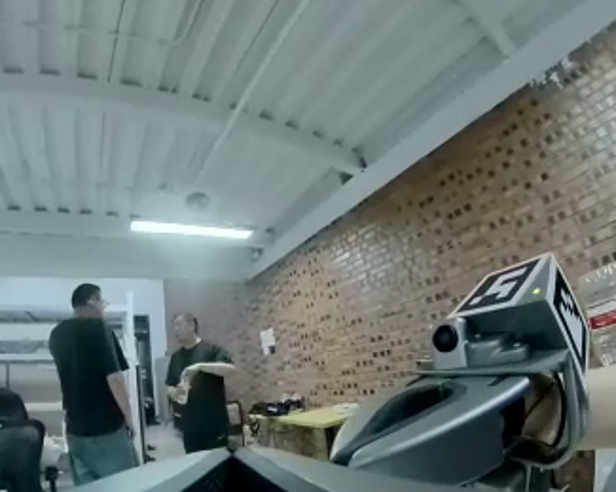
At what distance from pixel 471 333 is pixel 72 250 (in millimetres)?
3623

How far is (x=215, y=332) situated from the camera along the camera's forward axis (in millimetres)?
4845

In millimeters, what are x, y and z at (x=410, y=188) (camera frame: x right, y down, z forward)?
(808, -460, 2318)

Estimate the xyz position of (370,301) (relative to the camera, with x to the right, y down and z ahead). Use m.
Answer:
(0.544, 0.464, 2.463)

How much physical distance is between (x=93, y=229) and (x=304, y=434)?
10.536 feet

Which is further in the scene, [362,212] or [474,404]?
[362,212]

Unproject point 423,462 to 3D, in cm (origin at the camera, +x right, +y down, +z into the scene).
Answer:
(5.0, 8.0, 9.2)

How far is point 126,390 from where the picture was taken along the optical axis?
109.1 centimetres

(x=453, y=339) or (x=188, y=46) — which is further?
(x=188, y=46)

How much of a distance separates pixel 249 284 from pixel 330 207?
5.901ft

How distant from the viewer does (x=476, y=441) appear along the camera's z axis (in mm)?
95

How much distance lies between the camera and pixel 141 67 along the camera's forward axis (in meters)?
1.45

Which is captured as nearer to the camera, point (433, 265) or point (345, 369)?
point (433, 265)

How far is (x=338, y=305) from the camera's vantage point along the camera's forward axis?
2.74 meters

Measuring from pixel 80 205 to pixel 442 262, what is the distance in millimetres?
3207

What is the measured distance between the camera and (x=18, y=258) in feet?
6.94

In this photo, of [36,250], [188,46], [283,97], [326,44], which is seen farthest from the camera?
[36,250]

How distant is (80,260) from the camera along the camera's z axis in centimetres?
258.4

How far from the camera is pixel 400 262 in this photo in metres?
2.30

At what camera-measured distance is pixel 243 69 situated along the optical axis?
5.661 feet

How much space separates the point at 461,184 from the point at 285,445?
9.834 ft

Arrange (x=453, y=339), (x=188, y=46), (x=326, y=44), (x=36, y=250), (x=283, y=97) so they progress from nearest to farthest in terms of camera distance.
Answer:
(x=453, y=339) → (x=188, y=46) → (x=326, y=44) → (x=283, y=97) → (x=36, y=250)

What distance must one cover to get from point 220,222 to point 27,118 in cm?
227.5
